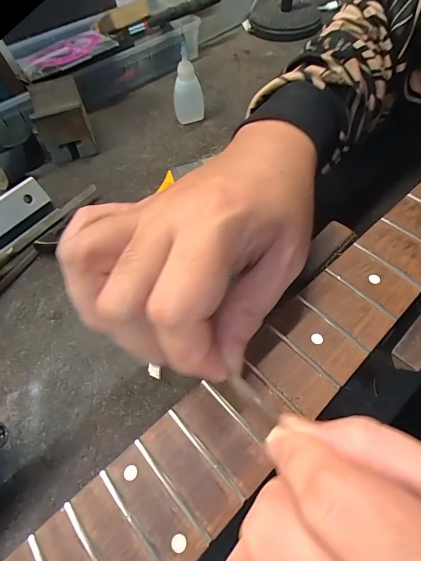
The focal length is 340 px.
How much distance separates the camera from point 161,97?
44.0cm

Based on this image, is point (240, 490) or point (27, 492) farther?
point (27, 492)

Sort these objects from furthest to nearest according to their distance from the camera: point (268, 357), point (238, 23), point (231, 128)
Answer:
point (238, 23)
point (231, 128)
point (268, 357)

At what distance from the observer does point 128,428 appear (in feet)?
0.74

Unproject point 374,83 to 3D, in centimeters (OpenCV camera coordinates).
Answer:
(13.1, -15.8, 27.0)

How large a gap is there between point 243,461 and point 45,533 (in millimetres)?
87

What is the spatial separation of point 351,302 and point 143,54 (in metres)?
0.43

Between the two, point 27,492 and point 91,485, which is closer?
point 91,485

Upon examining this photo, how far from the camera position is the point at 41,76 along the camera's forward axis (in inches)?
14.63

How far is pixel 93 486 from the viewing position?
14.8cm

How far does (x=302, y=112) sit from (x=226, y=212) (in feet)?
0.39

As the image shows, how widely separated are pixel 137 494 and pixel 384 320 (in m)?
0.15

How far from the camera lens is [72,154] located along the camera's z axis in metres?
0.37

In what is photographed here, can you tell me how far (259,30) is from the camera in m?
0.51

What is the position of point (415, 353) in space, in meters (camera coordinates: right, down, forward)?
(0.113, 0.040, 0.186)

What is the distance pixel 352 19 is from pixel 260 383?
300 millimetres

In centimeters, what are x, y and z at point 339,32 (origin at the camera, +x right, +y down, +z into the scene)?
(10.5, -20.1, 27.3)

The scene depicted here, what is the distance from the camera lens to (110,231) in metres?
0.15

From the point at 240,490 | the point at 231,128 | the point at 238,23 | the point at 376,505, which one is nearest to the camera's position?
the point at 376,505

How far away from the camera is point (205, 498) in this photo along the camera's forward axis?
5.64 inches

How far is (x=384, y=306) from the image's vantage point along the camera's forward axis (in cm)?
18.7

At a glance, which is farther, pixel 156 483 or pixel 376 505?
pixel 156 483

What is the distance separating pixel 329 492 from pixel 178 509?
0.07 metres
